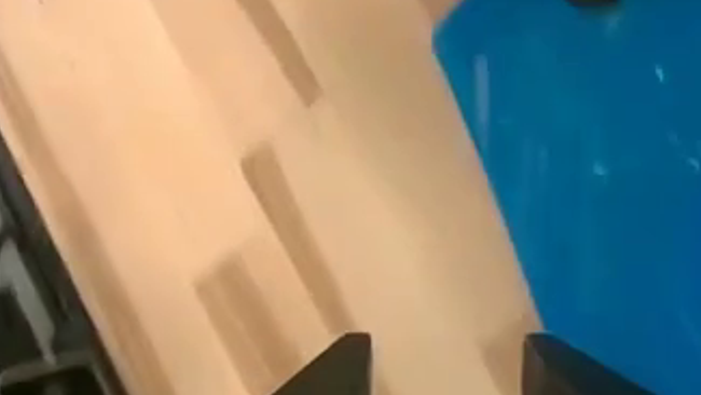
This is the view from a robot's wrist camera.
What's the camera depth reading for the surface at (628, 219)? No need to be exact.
19 cm
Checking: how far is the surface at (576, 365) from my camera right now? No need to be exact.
9 cm
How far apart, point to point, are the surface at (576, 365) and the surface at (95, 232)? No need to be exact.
24 cm
